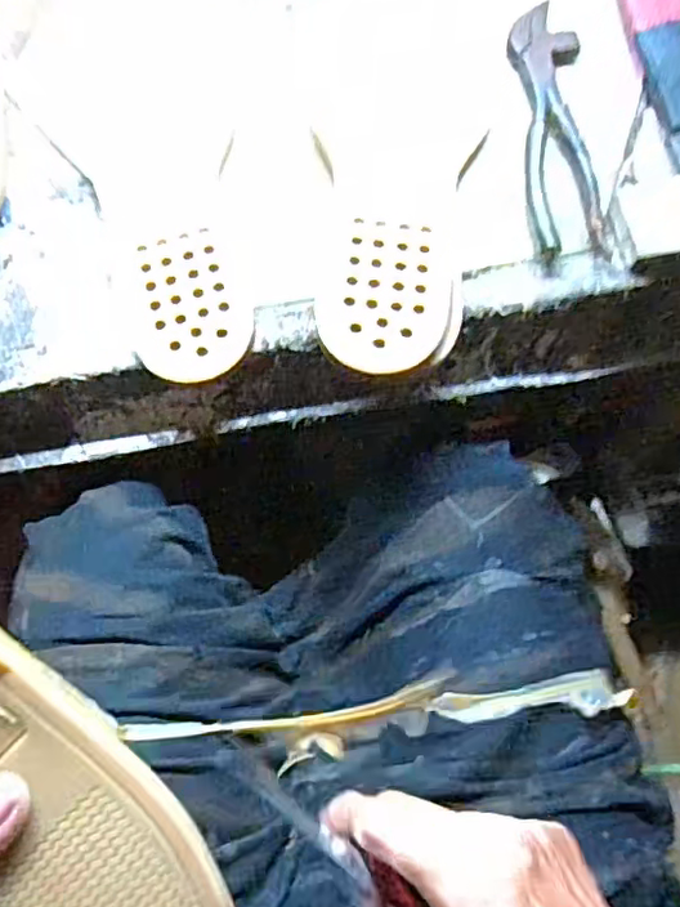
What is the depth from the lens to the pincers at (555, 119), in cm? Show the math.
Opposite edges: (520, 16), (554, 267)
Physical size parallel to the image plane ≈ 16.1 cm
Size in pixels = √((554 − 520)² + (267 − 16)²) = 253 px
Focal length ≈ 750 px
Depth = focal length × physical size ÷ size in pixels = 750 × 16.1 ÷ 253 = 47.7 cm
